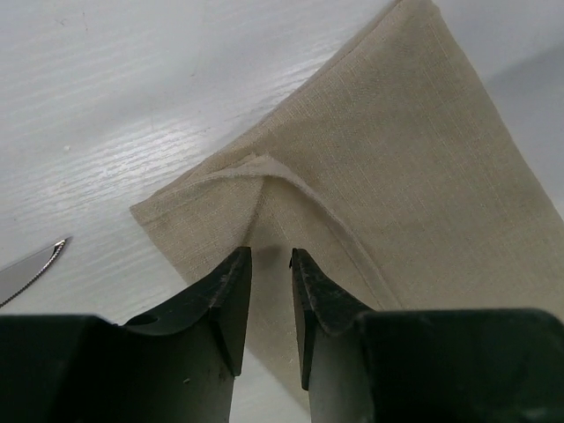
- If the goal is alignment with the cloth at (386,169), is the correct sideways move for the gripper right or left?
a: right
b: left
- a
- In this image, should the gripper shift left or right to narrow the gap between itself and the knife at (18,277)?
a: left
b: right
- a
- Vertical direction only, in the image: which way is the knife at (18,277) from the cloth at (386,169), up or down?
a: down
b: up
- a
